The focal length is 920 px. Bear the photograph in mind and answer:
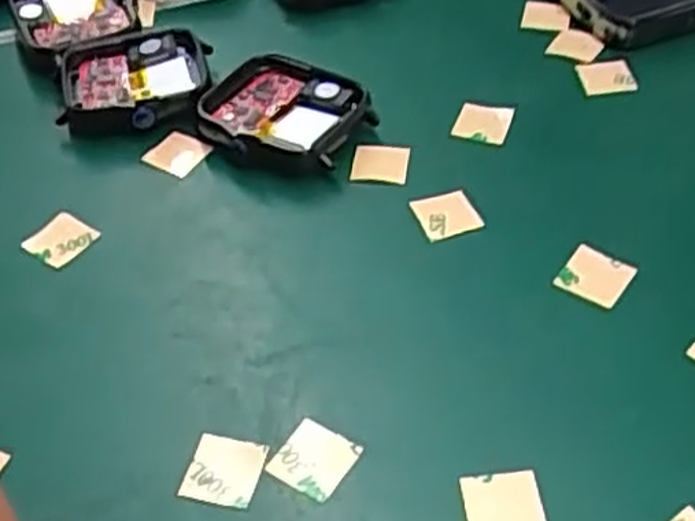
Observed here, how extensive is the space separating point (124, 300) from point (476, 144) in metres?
0.108

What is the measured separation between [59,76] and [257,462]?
155 mm

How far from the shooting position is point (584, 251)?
22.9 centimetres

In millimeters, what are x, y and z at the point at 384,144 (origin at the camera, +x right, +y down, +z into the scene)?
(11, -33, 265)

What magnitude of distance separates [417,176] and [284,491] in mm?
103

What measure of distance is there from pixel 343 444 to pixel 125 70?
149 millimetres

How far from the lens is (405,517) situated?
0.609 ft

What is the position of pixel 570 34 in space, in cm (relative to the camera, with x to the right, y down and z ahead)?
(7.3, -7.3, 29.9)

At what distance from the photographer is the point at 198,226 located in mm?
247

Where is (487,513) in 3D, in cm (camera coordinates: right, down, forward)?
(2.8, 5.1, 18.4)

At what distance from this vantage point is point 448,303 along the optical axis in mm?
225

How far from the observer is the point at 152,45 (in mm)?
290

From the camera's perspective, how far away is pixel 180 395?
209 mm

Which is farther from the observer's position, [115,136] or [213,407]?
[115,136]

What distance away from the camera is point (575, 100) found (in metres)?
0.279

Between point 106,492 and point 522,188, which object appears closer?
point 106,492

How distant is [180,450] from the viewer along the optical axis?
0.648ft

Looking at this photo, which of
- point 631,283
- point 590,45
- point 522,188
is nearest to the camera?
point 631,283

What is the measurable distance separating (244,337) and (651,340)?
95 millimetres

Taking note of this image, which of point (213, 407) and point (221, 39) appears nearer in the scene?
point (213, 407)

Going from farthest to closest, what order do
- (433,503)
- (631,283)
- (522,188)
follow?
(522,188) > (631,283) > (433,503)

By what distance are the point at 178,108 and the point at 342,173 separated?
0.055 metres

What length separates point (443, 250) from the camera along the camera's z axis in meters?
0.236
